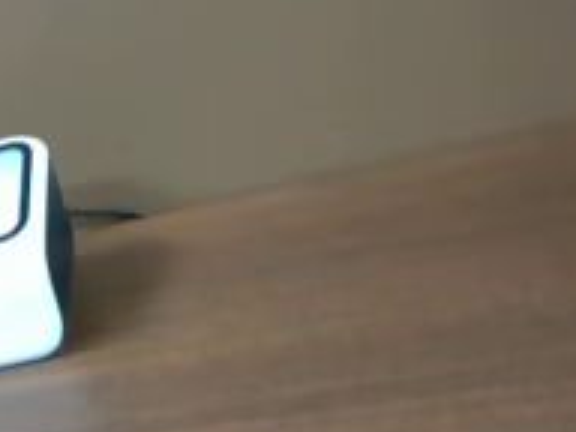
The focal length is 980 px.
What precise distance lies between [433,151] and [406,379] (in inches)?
8.99

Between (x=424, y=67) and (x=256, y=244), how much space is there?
14.6 centimetres

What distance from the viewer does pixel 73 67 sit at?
59.0cm

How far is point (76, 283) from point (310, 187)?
15.7 cm

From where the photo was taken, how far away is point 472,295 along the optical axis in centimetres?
47.8

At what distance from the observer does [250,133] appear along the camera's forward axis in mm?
616

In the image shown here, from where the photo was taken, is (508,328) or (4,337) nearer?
(508,328)

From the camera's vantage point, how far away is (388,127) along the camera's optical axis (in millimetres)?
619

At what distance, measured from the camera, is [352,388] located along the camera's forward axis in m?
0.43

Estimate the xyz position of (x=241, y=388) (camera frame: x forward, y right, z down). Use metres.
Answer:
(0.446, -0.022, 0.078)

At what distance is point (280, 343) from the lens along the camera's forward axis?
0.47 m

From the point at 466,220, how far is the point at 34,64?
0.27 meters

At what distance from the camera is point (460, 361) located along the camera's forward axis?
0.43 meters

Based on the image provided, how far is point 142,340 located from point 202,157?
15.9 cm

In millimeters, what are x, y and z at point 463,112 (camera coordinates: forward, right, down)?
(617, 100, -61)

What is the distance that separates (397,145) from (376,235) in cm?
9.4

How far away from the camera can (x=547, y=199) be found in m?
0.54

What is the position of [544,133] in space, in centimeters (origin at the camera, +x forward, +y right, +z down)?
(61.4, 14.5, -4.8)

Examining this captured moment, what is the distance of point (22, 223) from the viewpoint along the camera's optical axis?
0.50m
